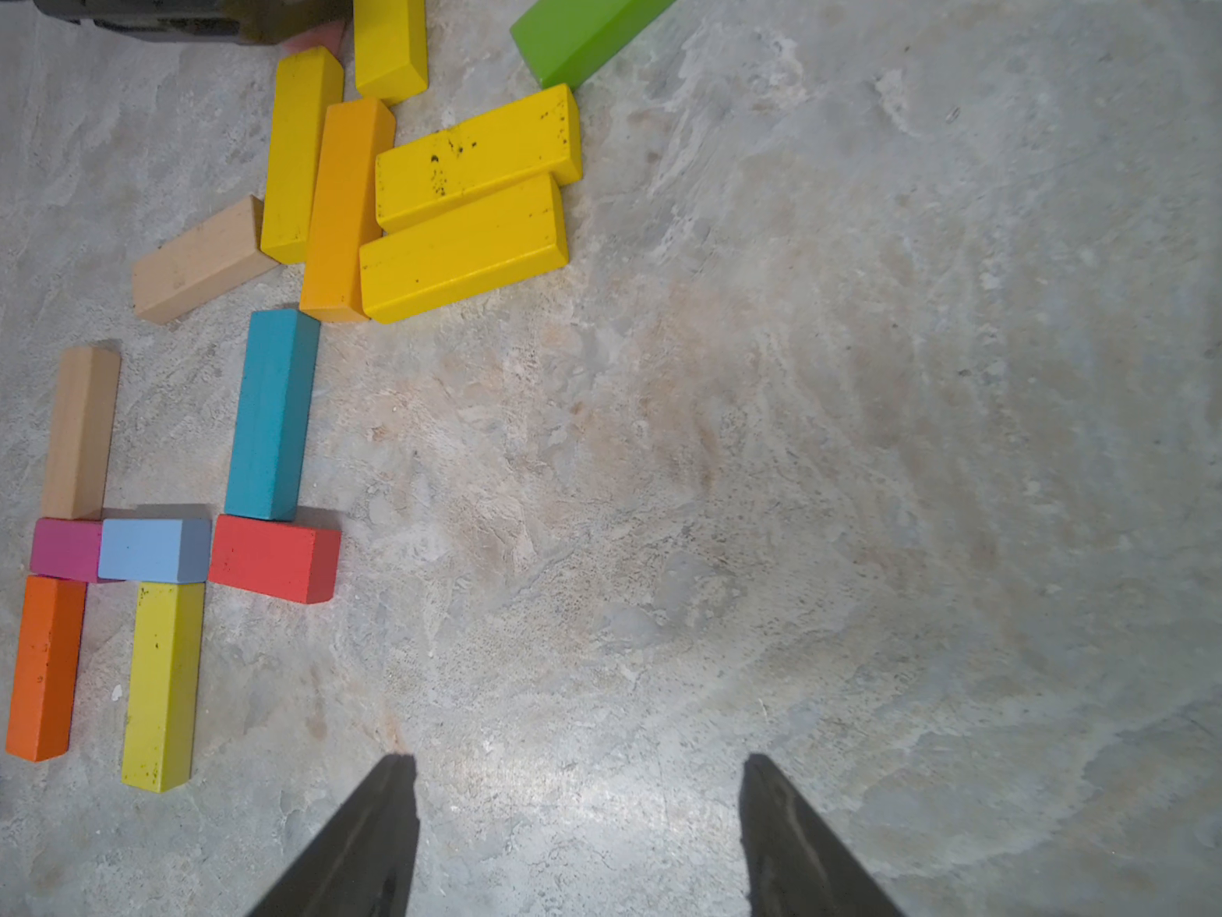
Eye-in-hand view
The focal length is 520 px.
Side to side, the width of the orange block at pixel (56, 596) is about 33 millimeters.
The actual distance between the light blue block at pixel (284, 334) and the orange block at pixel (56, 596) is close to 195 millimeters.
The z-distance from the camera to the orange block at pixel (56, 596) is 283 millimeters.
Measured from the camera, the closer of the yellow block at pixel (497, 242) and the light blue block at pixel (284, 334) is the yellow block.
